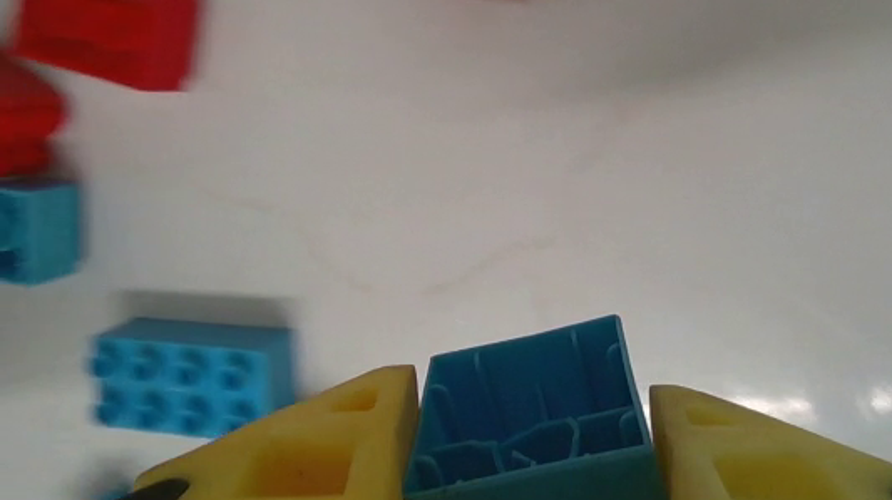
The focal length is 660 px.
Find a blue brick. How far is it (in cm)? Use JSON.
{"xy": [39, 209], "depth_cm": 21.1}
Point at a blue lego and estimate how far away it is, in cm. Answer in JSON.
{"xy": [533, 482], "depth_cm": 7.0}
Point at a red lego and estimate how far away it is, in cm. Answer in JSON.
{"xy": [97, 22], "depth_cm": 19.3}
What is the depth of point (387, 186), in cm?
20.5
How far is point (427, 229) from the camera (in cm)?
20.5
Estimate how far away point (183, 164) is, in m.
0.22
